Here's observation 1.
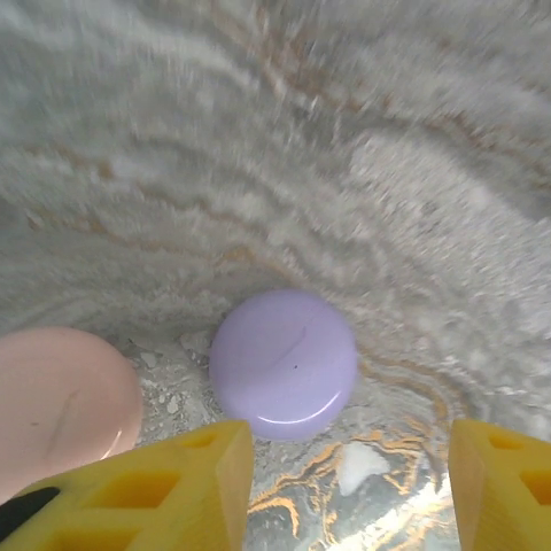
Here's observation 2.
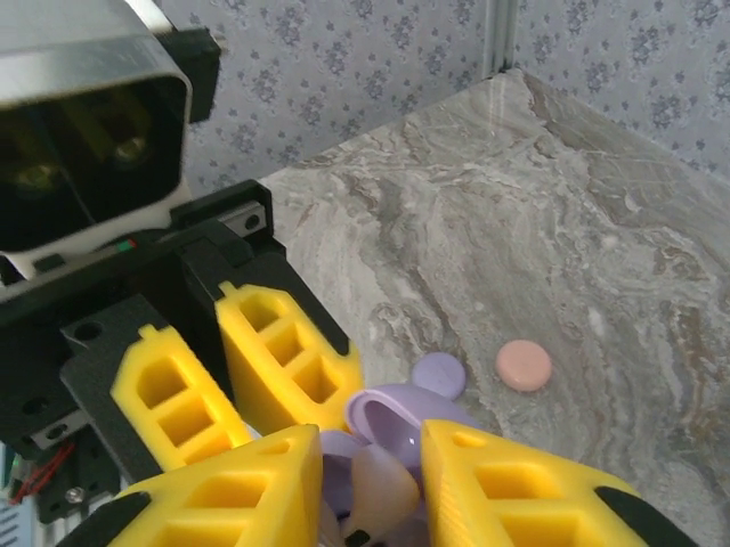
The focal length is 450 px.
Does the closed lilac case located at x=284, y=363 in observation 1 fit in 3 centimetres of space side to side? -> No.
